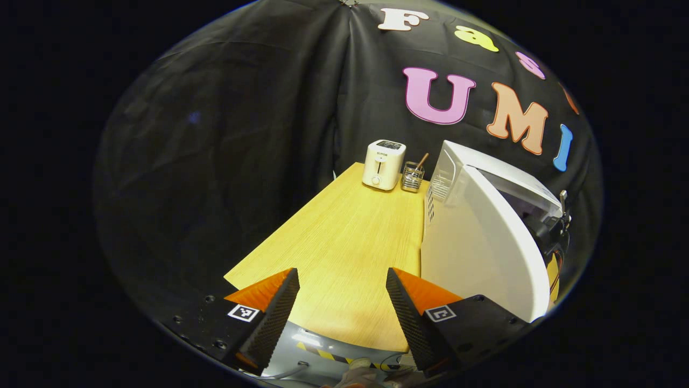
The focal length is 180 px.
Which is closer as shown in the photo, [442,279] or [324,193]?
[442,279]

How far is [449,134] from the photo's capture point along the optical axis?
60.8 cm

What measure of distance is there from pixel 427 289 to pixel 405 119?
794mm

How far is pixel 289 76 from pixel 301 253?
622 mm

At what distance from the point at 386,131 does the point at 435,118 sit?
24.9cm

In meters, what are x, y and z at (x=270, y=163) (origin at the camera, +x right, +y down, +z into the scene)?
(-0.250, -0.132, 0.535)

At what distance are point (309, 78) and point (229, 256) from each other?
828 mm

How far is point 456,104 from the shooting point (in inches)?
20.10

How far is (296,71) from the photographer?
17.31 inches

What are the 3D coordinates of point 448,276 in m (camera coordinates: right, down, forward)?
(0.155, 0.134, 0.196)

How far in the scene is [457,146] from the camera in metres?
0.394

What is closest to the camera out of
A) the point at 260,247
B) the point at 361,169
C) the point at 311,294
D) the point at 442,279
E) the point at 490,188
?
the point at 490,188

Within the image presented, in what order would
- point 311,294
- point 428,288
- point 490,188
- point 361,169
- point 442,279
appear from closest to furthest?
point 428,288, point 490,188, point 442,279, point 311,294, point 361,169

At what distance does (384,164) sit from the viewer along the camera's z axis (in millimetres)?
561

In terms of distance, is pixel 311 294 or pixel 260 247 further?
pixel 260 247

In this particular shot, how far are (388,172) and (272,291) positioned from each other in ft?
1.802

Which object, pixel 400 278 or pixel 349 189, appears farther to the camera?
pixel 349 189

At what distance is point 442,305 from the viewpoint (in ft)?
0.228

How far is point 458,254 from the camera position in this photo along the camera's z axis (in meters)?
0.196

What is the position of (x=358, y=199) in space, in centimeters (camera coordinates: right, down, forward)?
(4.5, 0.7, 55.1)

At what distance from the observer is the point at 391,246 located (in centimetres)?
38.5

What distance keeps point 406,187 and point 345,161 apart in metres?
0.367

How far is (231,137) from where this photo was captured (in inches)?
14.64
